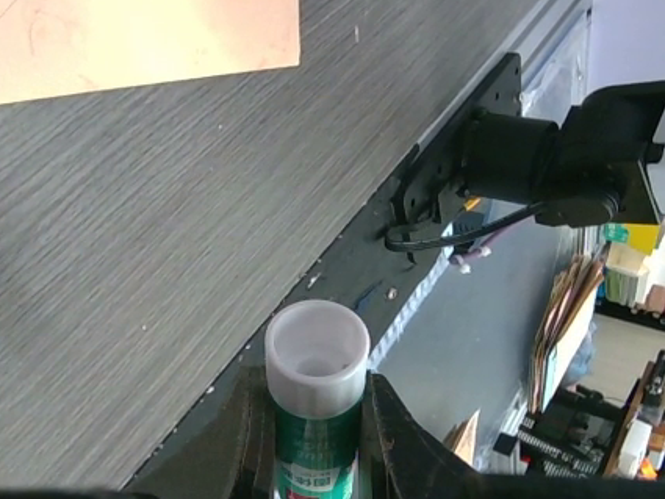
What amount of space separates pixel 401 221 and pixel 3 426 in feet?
0.913

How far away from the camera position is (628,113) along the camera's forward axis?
1.287ft

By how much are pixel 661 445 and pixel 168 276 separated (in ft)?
10.422

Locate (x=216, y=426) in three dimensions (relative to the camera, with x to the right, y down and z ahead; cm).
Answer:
(-1.9, 2.9, 9.9)

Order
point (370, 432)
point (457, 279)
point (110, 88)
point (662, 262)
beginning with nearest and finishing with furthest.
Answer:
point (370, 432) < point (110, 88) < point (457, 279) < point (662, 262)

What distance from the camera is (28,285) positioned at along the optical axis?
0.703ft

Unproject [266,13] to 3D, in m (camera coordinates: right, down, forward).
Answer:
(-0.029, -0.103, 0.279)

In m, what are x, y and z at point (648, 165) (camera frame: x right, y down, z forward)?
(0.186, -0.049, 0.364)

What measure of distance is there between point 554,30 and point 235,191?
44.1cm

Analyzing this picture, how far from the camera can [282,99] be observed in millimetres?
302

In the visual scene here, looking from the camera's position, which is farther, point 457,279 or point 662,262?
point 662,262

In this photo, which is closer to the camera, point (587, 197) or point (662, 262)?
point (587, 197)

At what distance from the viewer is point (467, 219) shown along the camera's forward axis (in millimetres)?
516

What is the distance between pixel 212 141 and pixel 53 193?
76 mm

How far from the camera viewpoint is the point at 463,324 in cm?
57.9

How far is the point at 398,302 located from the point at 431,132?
4.86 inches

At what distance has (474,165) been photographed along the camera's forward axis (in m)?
0.452

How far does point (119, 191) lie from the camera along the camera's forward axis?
0.237m

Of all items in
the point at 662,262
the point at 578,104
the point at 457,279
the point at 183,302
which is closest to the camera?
the point at 183,302

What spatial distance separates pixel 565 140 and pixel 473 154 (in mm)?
65

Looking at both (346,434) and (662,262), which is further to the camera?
(662,262)

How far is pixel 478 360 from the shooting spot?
63.9cm

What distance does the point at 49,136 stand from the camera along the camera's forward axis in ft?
0.689
